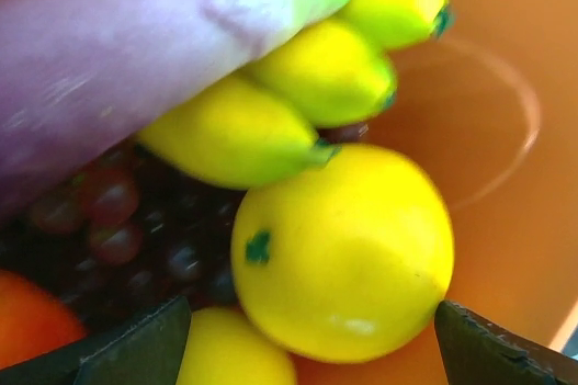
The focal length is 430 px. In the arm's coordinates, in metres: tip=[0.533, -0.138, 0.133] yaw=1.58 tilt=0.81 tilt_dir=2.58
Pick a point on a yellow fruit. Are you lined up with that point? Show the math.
Yellow fruit: at (341, 248)
Spot straight below the gripper: (312, 312)
Error right in the image: about -0.002 m
Error up in the image: about 0.027 m
Image right, in the arm's axes = (cos(yaw), sin(yaw)) = (cos(1.58), sin(1.58)) = (-0.009, 1.000)
Image up, in the arm's axes = (-sin(yaw), cos(yaw)) = (-1.000, -0.009)
Move = error right * image right + error up * image up = -0.002 * (-0.009, 1.000) + 0.027 * (-1.000, -0.009) = (-0.027, -0.002) m
Target = tip + move = (0.533, -0.138) + (-0.027, -0.002) = (0.506, -0.140) m
Distance to move = sqrt((-0.027)^2 + (-0.002)^2) = 0.027 m
Lined up (within 0.02 m)? 0.027 >= 0.02, so no
